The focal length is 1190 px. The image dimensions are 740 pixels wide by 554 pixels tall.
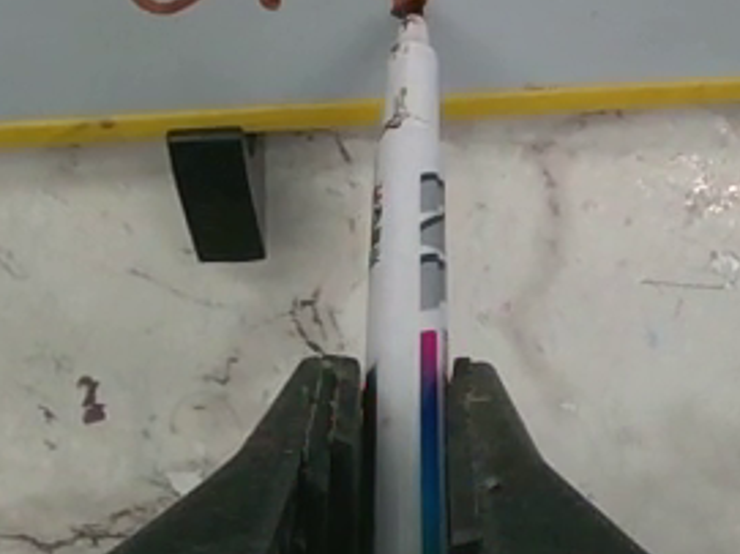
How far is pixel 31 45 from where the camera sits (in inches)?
7.84

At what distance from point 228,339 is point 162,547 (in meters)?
0.152

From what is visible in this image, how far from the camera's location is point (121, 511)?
242 millimetres

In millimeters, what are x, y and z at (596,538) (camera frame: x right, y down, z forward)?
(17, 20, 90)

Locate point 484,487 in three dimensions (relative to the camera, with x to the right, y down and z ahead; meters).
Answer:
(0.010, 0.018, 0.100)

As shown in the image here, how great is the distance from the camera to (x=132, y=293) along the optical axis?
241 mm

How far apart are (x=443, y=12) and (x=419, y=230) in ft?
0.187

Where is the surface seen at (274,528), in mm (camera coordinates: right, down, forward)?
(-7, 19, 92)

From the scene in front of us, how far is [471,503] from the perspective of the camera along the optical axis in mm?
97

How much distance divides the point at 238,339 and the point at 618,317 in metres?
0.077

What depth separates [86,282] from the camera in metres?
0.241

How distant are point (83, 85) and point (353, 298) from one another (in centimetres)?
6.9

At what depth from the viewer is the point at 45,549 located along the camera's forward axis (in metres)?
0.242

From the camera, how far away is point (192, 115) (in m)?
0.214

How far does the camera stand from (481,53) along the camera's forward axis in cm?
20.5

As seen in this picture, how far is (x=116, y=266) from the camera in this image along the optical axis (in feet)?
0.792

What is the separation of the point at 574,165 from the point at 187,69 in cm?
8.3
